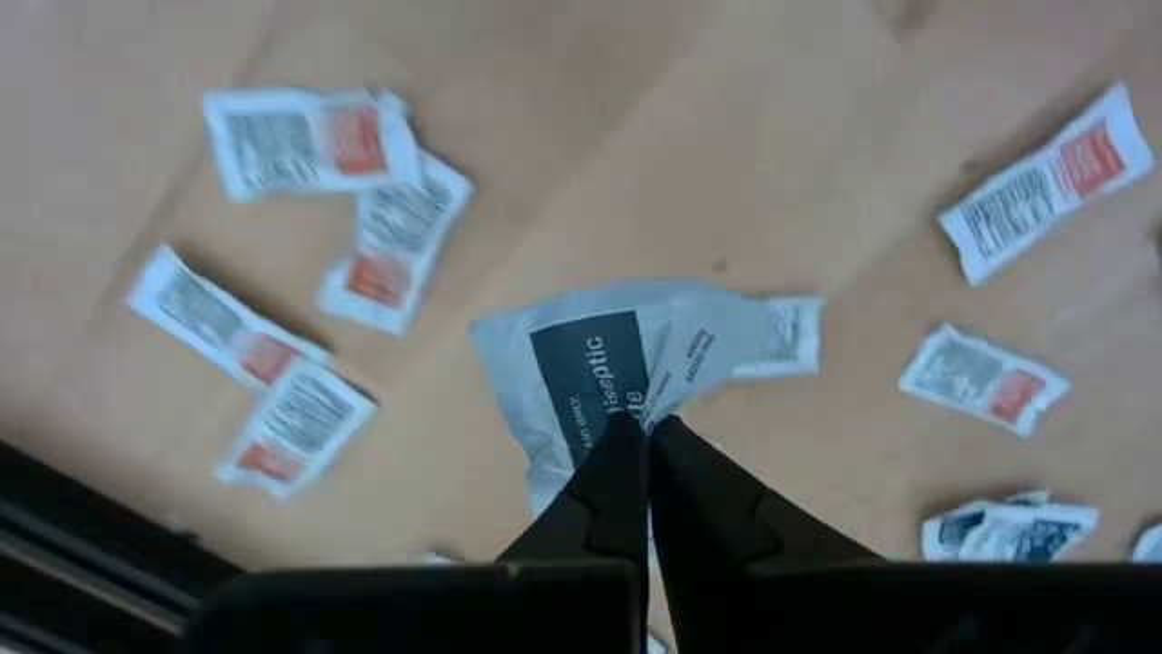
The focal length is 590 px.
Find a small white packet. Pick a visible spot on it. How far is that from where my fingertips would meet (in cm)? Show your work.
Where the fingertips would meet: at (640, 436), depth ~ 11.0 cm
Small white packet: at (304, 142), depth ~ 17.3 cm
Ahead = object depth - fingertip depth = 17.3 - 11.0 = 6.3 cm
Right of the fingertips ~ -9.4 cm
Down from the fingertips ~ -7.6 cm
Total distance = sqrt(ahead**2 + right**2 + down**2) = sqrt(6.3**2 + (-9.4)**2 + (-7.6)**2) = 13.6 cm
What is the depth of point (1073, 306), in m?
0.205
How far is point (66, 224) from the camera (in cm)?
18.3
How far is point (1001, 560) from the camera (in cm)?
24.7
